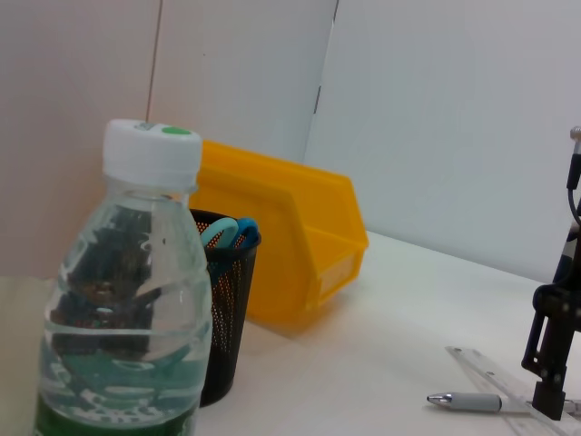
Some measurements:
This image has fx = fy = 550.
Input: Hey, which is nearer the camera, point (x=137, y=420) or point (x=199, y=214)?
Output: point (x=137, y=420)
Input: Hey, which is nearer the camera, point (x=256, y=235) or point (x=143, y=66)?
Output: point (x=256, y=235)
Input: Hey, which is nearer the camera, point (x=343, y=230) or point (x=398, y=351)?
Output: point (x=398, y=351)
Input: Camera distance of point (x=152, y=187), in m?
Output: approximately 0.179 m
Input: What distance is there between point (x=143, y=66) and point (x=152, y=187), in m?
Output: approximately 0.367 m
